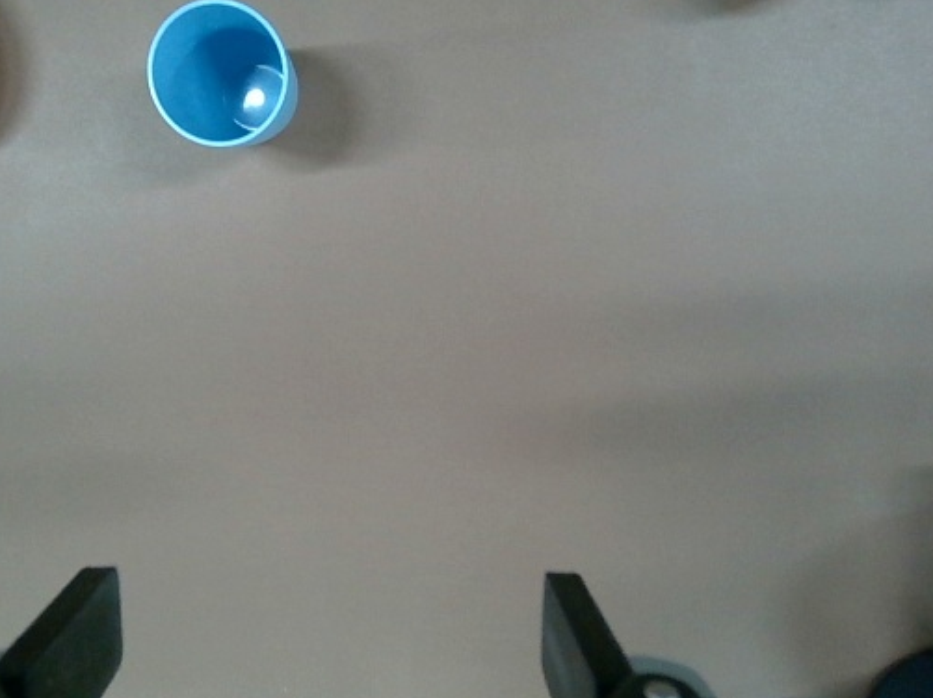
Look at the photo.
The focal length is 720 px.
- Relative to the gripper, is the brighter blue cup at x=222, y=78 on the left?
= yes
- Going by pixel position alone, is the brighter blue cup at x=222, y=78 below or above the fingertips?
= above
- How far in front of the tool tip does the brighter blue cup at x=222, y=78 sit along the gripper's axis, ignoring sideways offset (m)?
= 0.340
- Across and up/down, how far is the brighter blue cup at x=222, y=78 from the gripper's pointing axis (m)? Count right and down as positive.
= (-0.095, -0.188)
